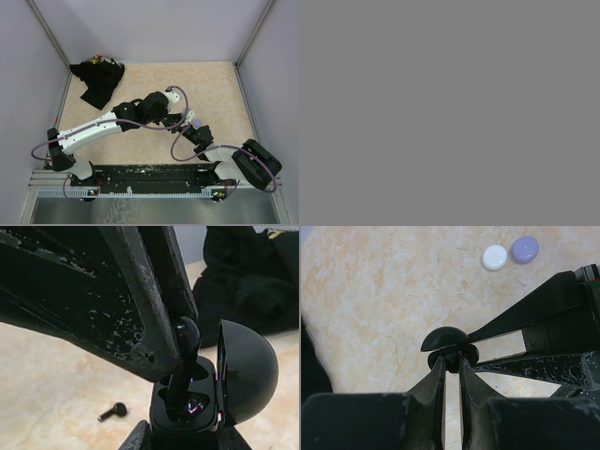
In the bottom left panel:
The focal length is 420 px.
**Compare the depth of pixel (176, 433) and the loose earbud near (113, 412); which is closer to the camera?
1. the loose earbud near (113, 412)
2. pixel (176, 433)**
2

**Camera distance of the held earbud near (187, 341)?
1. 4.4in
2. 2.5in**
1

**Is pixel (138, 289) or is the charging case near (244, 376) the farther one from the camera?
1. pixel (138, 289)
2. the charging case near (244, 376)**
2

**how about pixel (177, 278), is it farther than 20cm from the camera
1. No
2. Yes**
1

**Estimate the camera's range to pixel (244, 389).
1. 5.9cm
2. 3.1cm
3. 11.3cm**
3

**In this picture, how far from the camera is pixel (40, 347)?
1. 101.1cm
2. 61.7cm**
2

